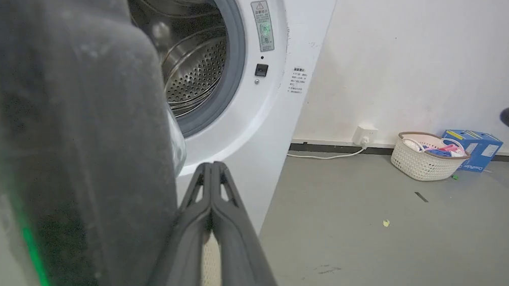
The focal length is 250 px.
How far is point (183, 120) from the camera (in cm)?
50.4
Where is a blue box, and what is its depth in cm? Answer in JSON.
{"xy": [473, 141], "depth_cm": 117.4}
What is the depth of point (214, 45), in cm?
75.8
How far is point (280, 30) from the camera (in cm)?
42.1
